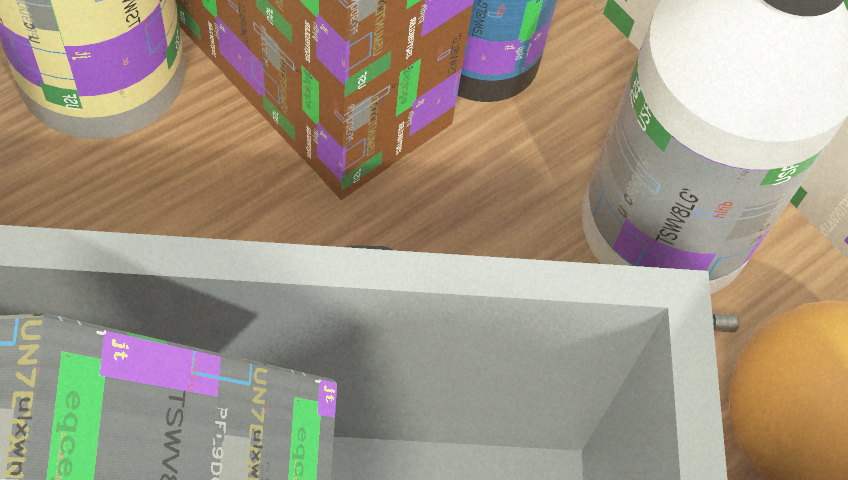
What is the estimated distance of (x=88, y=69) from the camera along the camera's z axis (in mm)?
425

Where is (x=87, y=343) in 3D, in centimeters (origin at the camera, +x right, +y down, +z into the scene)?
(-5.7, 1.8, 20.4)

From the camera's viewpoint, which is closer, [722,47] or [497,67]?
[722,47]

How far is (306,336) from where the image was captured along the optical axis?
1.105 ft

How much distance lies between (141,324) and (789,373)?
0.656 ft

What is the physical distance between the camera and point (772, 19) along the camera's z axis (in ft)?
1.109

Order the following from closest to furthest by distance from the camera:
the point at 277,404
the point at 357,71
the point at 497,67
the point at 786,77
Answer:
the point at 277,404 < the point at 786,77 < the point at 357,71 < the point at 497,67

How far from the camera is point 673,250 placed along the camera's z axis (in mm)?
418

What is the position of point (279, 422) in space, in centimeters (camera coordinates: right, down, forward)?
(-3.0, 3.8, 25.2)

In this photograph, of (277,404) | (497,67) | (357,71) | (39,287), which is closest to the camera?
(277,404)

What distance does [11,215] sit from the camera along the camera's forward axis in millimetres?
445

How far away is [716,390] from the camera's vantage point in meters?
0.303

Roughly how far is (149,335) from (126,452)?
5.20 inches

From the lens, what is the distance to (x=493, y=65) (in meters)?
0.464

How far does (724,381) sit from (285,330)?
0.182 m

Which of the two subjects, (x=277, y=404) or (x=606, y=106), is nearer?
(x=277, y=404)

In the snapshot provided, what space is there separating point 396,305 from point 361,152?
13.3 cm

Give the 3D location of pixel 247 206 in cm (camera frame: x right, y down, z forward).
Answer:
(-6.7, -1.3, 45.5)

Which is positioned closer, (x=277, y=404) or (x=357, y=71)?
(x=277, y=404)

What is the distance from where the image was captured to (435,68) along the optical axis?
1.413 ft

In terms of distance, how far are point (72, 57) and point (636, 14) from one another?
0.657 m

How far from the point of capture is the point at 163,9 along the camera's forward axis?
43.0cm

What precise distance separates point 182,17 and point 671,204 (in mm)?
214
